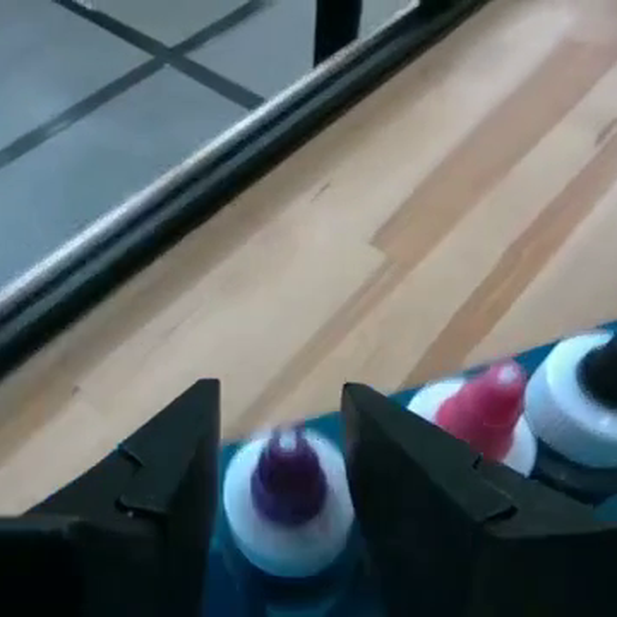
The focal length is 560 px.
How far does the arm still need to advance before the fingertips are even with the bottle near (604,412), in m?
0.011
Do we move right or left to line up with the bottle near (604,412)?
right
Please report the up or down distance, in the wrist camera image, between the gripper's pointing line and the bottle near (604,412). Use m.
down 0.007
